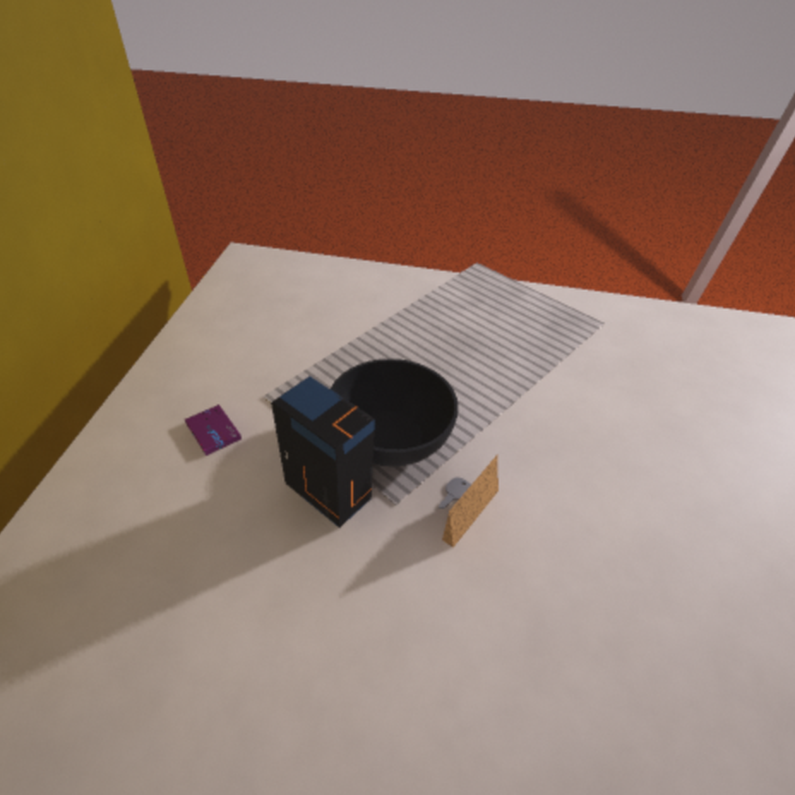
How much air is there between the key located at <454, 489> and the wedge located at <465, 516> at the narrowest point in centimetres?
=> 0.6
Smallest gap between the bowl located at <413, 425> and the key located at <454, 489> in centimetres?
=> 3.3
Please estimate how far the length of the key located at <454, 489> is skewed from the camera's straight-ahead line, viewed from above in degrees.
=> 38
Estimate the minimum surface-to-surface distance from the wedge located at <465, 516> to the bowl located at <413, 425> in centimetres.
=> 4.7
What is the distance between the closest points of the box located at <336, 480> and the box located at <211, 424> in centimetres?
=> 7.8
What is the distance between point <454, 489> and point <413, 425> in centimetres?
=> 8.8
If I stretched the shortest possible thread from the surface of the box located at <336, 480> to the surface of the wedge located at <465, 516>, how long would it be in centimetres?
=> 7.8
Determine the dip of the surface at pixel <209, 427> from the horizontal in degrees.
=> 0
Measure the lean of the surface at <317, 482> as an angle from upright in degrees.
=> 0
